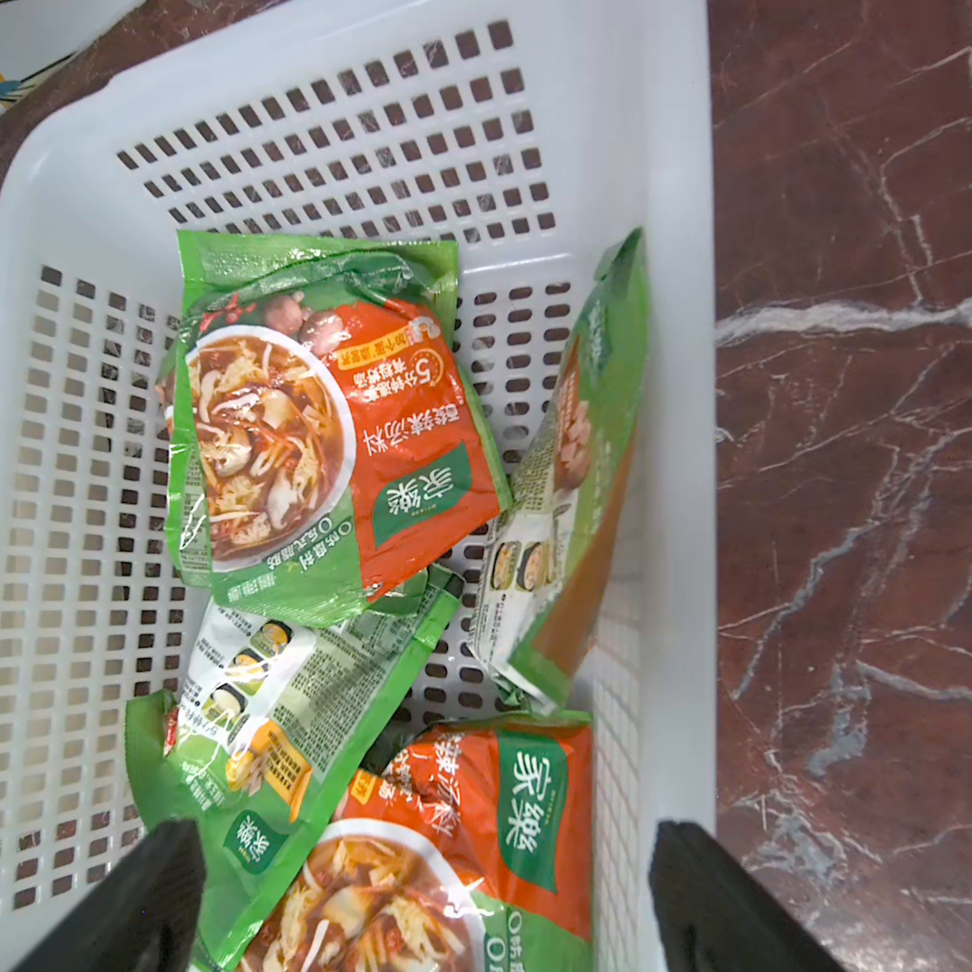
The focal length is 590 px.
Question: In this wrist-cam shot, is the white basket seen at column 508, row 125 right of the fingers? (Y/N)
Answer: Y.

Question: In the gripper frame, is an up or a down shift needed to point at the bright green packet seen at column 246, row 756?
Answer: It's down.

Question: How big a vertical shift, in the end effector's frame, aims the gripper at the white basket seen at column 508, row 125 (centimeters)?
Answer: About 10.9 cm up.

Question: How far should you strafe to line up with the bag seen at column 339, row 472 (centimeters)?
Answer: About 3.3 cm left, I think.

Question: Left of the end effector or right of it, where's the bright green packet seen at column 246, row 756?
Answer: Left, as far as I can tell.

